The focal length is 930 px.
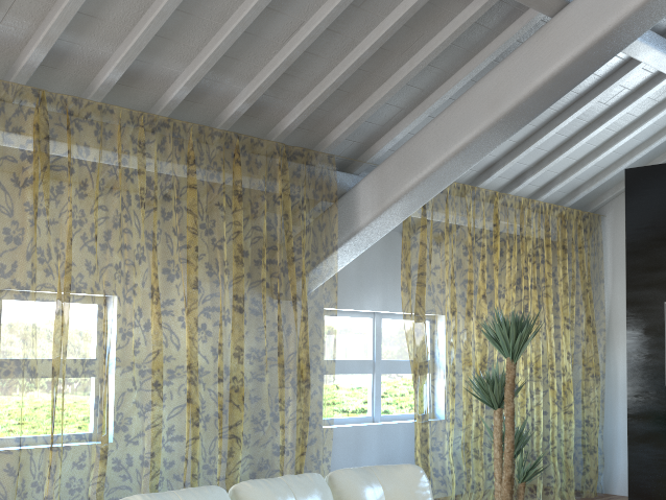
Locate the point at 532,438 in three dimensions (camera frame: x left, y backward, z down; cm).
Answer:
(-311, -1420, 294)

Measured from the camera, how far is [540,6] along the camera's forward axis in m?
5.19

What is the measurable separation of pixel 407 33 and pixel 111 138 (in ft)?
18.1

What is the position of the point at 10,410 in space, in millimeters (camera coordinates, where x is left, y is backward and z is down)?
(3218, -9372, 1612)

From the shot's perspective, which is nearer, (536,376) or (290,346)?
(290,346)

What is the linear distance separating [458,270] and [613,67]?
7.19m

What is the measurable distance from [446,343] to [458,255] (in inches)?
77.3

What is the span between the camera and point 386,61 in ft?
18.6

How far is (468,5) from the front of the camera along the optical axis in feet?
17.8

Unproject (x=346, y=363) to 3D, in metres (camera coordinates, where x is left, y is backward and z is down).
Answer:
(-0.11, -7.53, 0.93)

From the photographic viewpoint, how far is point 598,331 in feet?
51.0

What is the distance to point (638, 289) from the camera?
6.45 m

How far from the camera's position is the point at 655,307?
250 inches

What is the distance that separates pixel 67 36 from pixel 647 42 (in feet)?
11.7

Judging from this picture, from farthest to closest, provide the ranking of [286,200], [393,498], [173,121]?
[286,200] → [173,121] → [393,498]

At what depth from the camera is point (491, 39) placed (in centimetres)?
579

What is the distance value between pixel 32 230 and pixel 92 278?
0.76m

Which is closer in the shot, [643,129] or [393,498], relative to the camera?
[393,498]

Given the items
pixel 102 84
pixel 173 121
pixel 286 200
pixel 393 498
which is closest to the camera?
pixel 393 498

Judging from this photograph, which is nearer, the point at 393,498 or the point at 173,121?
the point at 393,498

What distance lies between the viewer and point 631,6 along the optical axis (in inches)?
194

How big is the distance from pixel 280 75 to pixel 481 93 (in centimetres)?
122

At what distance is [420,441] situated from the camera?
15.3 meters
